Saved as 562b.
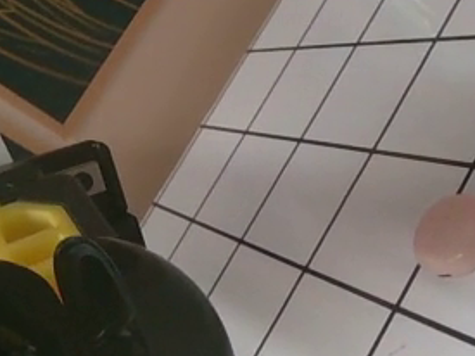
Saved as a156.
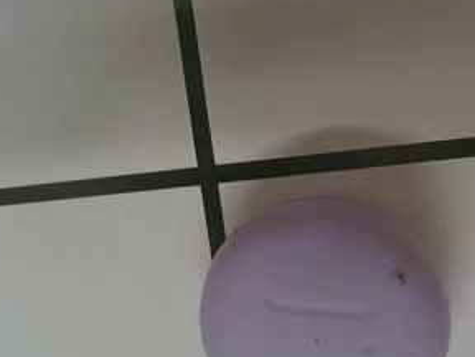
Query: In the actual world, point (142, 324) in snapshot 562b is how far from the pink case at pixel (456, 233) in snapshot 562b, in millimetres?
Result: 294
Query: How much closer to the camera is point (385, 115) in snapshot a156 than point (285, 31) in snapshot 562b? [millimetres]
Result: 603
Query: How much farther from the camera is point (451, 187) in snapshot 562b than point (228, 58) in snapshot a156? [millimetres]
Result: 280
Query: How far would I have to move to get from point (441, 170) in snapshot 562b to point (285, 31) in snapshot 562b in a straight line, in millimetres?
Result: 345
